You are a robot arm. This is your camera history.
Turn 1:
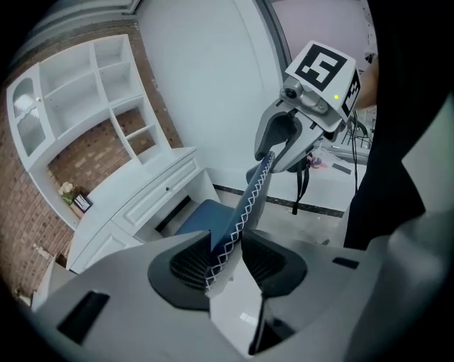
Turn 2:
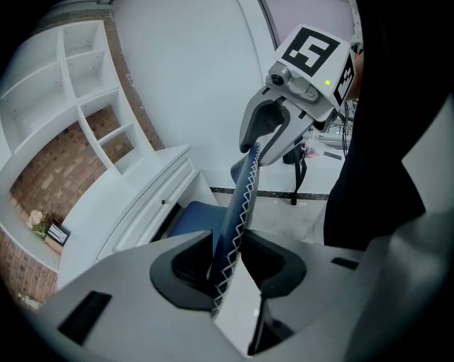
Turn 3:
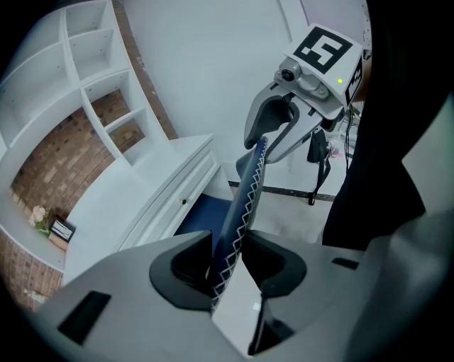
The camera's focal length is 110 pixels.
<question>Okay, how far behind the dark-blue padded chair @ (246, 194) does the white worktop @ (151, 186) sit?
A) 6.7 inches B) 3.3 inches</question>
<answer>A</answer>
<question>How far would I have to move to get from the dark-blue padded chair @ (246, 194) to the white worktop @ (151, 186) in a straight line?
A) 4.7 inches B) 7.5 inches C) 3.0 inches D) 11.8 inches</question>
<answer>D</answer>
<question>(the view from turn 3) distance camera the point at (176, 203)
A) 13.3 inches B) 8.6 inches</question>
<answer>A</answer>
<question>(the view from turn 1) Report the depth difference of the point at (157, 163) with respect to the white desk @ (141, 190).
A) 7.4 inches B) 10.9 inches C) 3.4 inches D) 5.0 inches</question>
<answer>A</answer>
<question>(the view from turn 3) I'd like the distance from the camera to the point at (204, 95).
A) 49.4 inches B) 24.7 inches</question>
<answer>B</answer>
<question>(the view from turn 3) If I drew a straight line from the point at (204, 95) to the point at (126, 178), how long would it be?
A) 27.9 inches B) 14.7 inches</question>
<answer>A</answer>
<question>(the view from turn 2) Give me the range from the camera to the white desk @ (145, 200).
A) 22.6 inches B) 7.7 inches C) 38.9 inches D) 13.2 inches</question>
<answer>D</answer>
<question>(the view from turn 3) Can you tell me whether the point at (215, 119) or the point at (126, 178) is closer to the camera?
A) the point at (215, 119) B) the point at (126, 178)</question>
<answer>B</answer>
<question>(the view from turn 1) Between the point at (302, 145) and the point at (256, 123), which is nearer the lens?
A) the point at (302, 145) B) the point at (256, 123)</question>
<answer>A</answer>
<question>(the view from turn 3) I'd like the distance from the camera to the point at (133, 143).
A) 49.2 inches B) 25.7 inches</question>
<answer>B</answer>
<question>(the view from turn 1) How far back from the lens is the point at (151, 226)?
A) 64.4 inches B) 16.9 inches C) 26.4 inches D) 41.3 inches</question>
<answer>D</answer>
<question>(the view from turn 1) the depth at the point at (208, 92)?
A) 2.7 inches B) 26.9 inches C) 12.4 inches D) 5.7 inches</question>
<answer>B</answer>
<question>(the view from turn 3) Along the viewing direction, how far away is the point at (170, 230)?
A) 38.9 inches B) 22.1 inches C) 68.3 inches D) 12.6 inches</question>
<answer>D</answer>
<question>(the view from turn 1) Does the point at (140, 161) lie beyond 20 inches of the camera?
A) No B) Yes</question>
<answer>B</answer>
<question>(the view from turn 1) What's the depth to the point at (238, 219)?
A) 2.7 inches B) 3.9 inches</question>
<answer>B</answer>
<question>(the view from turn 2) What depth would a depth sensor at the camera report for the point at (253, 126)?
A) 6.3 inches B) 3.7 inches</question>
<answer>A</answer>
